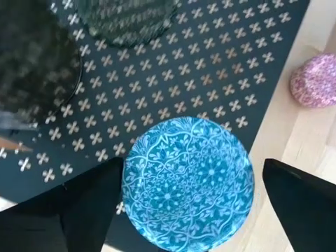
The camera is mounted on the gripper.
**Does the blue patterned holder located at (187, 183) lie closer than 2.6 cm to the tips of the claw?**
Yes

